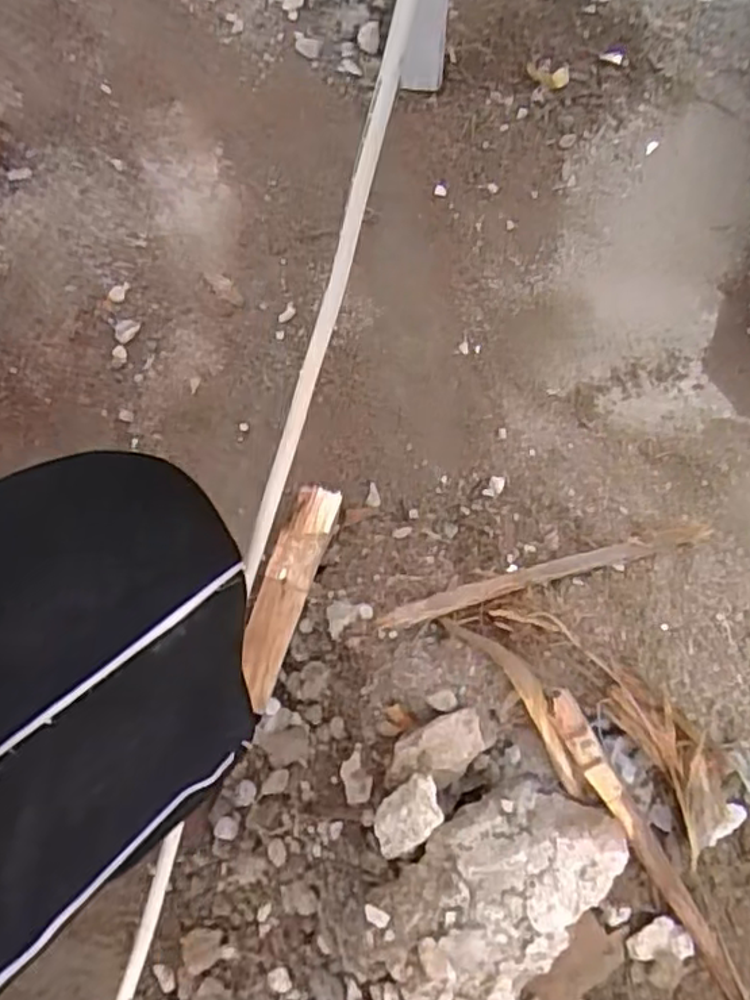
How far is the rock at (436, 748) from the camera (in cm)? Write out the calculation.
Edges: (385, 781), (482, 727)
True size: about 6.3 cm
Size in pixels = sqrt((482 - 385)^2 + (781 - 727)^2) = 111 px
Focal length: about 770 px
Distance from the camera = focal length * true size / size in pixels = 770 * 6.3 / 111 = 43.7 cm
